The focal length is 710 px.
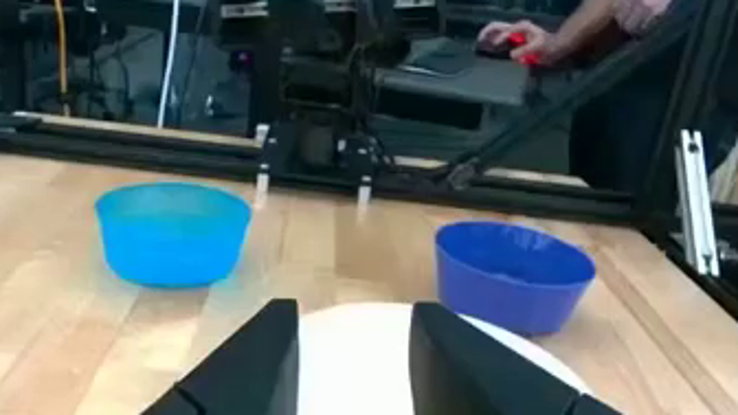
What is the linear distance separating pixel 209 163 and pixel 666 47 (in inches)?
18.59

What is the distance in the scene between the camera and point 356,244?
62.5 cm

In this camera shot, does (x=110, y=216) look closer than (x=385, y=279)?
Yes

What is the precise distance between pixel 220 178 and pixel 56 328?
334 millimetres

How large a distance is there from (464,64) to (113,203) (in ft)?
2.922

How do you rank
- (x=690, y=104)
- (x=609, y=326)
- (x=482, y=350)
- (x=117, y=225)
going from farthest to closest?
(x=690, y=104)
(x=609, y=326)
(x=117, y=225)
(x=482, y=350)

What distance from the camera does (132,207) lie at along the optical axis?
51.7cm

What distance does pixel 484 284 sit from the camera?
49.5cm

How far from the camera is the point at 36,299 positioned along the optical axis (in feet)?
1.465

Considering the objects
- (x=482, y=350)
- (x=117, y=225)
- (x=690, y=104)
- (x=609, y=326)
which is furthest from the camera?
(x=690, y=104)

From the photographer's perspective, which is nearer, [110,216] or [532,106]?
[110,216]

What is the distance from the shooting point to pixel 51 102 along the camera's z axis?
91.19 inches

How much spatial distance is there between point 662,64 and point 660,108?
45 mm

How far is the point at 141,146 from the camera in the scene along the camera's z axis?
75.0 cm

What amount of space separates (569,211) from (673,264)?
4.49 inches

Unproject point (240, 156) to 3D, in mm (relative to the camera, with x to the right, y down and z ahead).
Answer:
(-142, -55, 769)

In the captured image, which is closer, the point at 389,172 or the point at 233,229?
the point at 233,229

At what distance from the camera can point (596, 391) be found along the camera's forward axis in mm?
463

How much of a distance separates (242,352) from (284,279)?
0.457 metres

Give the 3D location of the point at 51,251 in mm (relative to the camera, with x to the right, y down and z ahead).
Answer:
(-241, 33, 514)

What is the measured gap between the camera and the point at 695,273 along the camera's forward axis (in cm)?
68.2

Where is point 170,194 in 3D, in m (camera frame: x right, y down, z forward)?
(-0.158, -0.010, 0.548)

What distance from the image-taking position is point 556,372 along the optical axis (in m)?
0.463
